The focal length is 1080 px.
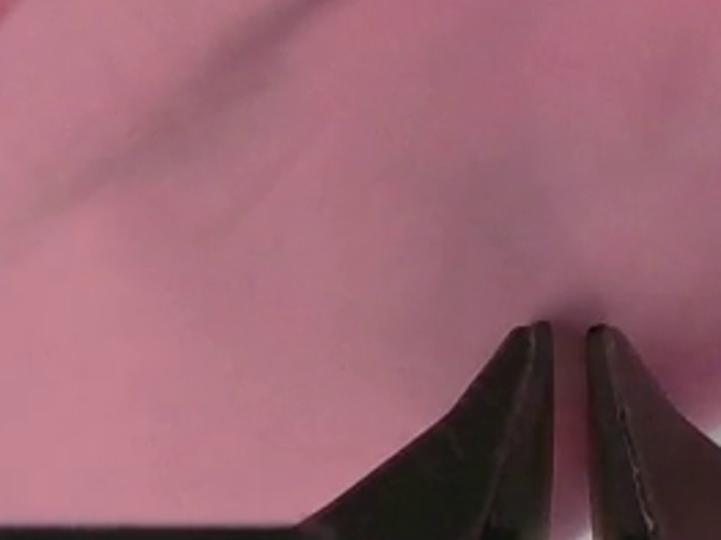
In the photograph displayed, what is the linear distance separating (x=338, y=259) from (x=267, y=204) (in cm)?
1.2

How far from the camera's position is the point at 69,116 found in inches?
5.53

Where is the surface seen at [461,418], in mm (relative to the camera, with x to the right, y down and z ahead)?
(10, 15, 108)

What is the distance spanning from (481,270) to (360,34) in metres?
0.035

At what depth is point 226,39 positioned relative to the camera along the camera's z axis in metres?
0.134

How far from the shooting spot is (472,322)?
150mm

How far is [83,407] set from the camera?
163 millimetres

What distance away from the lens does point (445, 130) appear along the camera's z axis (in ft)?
0.453

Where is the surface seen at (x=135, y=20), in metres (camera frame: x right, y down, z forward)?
(-0.026, -0.030, 0.134)

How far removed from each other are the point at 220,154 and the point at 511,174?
1.48 inches

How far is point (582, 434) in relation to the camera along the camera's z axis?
153 millimetres

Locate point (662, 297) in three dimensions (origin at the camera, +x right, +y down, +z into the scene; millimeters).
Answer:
(41, 4, 143)

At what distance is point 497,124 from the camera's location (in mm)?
137

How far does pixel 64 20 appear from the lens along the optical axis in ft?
0.446

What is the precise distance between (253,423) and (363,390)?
17 mm

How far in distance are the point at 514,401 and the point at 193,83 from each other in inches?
2.23

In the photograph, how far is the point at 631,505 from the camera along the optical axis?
8.7cm

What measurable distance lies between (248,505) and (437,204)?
0.057 metres
